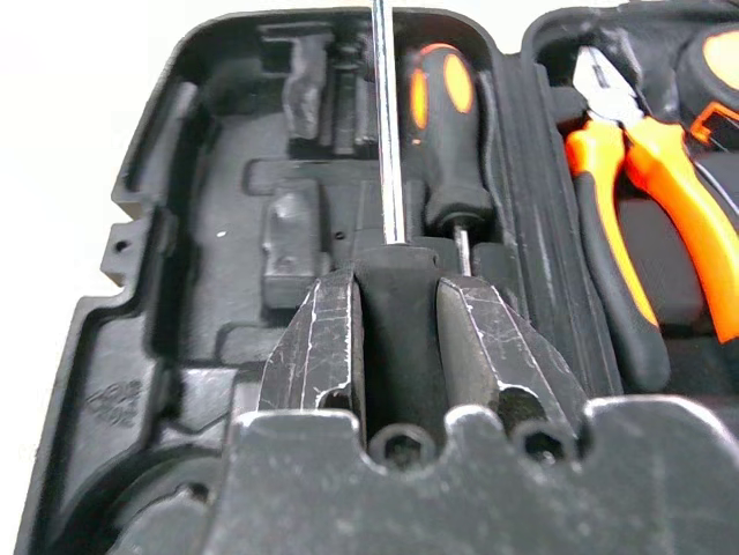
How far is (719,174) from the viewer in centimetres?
16.4

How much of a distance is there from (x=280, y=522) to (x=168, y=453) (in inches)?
4.50

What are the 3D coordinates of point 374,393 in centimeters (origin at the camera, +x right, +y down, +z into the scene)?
(0.2, 2.2, 8.4)

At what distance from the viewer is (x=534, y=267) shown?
148mm

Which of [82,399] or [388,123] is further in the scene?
[82,399]

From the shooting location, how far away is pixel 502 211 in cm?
16.3

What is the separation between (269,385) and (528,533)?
1.44 inches

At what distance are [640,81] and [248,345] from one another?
0.189 m

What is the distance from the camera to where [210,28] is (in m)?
0.201

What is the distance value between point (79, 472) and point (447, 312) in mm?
109

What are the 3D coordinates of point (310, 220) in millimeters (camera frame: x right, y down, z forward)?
(-18, -19, 165)

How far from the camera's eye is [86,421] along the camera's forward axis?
0.128 metres

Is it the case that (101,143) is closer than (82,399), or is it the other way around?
(82,399)

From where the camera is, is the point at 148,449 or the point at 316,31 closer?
the point at 148,449

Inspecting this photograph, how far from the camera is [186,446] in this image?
134 millimetres

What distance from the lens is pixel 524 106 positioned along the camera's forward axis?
0.181m

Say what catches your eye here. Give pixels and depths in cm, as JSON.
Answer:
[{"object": "screwdriver", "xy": [387, 174], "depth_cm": 10.9}]

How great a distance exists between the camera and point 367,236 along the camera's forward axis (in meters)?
0.162
